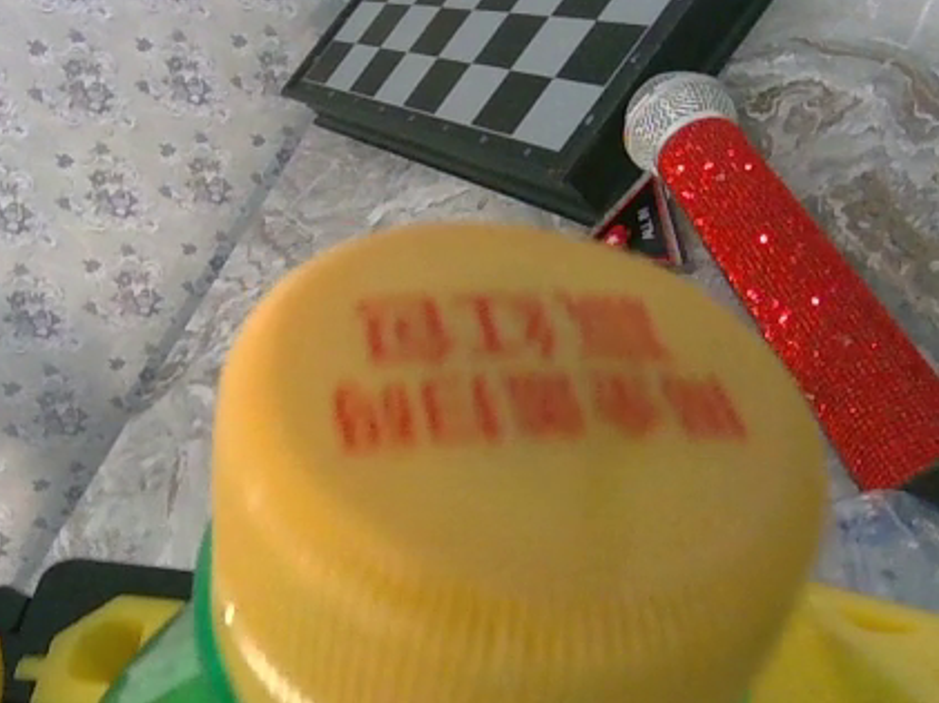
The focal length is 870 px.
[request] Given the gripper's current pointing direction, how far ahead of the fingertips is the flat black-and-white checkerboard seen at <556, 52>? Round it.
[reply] 43 centimeters.
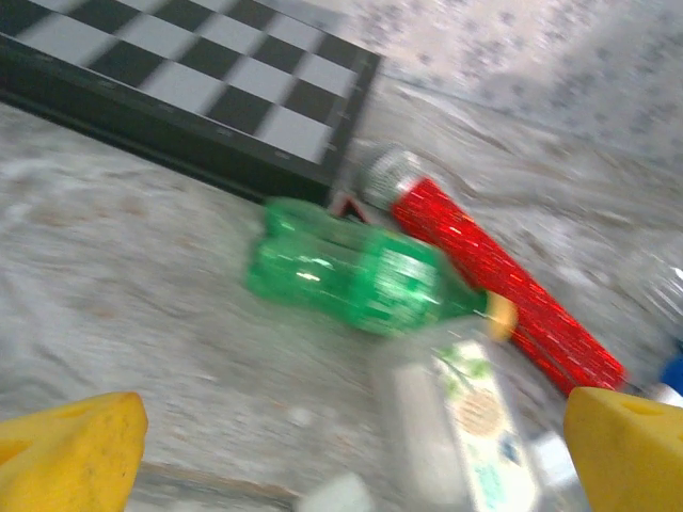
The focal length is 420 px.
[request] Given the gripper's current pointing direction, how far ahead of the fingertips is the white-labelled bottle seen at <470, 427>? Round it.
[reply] 7 centimeters.
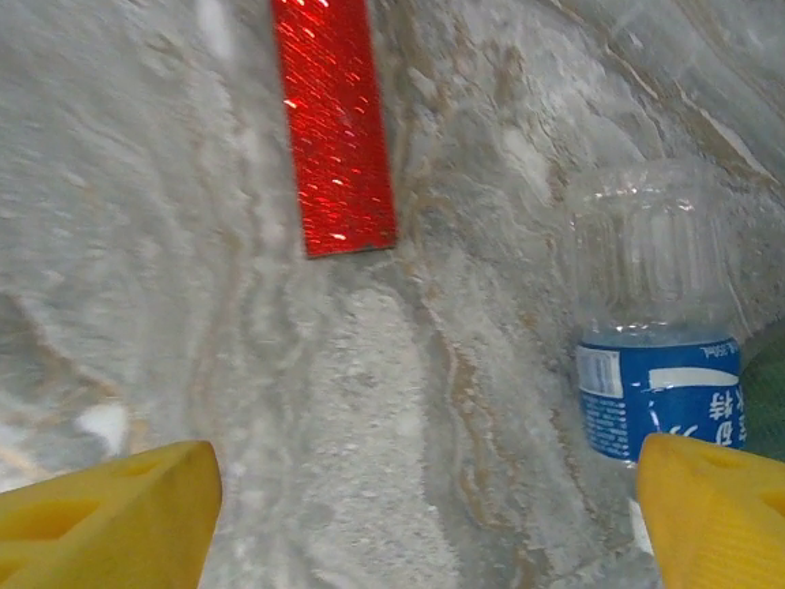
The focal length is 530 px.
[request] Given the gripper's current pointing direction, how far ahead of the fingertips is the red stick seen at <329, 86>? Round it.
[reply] 15 centimeters.
